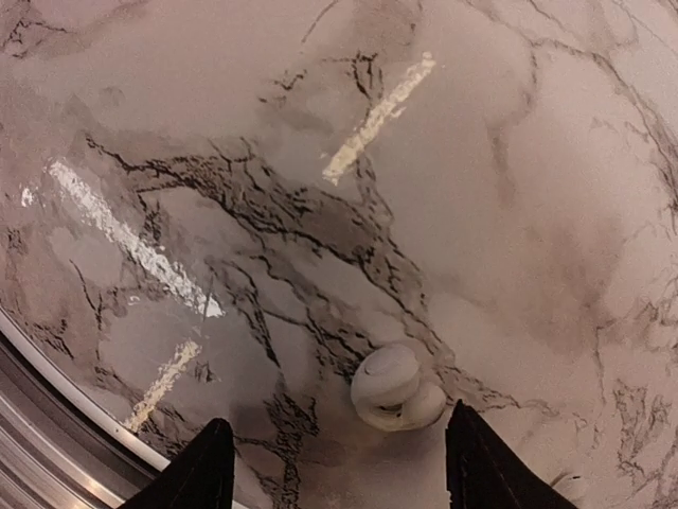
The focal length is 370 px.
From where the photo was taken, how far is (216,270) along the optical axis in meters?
0.092

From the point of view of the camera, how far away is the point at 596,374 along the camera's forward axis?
0.352 feet

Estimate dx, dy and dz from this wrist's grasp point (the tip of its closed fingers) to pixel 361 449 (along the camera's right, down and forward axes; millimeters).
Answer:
(9, 9, 8)

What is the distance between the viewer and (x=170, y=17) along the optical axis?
0.083 metres

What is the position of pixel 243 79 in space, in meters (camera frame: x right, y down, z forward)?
(-0.023, -0.045, 0.087)

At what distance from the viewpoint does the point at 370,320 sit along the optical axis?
0.097m

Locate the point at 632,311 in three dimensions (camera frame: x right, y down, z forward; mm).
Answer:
(116, 23, 106)

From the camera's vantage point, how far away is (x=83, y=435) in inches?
3.74

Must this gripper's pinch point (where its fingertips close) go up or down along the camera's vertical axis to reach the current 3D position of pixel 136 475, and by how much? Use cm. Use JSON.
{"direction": "down", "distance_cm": 2.6}

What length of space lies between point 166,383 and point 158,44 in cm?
9.7

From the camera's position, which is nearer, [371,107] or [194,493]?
[194,493]

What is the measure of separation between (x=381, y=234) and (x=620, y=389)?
123mm

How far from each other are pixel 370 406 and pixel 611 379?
0.102m

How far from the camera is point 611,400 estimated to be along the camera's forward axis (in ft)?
0.360

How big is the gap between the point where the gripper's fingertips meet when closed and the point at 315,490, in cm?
2.8

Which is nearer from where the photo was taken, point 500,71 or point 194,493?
point 194,493

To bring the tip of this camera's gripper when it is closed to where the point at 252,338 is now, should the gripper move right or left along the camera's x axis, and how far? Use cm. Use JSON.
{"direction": "left", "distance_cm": 2.2}

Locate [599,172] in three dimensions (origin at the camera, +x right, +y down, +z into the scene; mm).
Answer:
(91, -27, 98)

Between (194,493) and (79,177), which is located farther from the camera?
(79,177)

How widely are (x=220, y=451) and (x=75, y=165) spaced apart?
8.8 centimetres

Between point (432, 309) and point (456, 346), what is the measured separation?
0.047 feet

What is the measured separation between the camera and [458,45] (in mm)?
90

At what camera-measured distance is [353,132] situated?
9.1 cm

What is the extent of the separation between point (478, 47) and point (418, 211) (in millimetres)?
54

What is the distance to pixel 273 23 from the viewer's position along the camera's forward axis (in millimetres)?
86
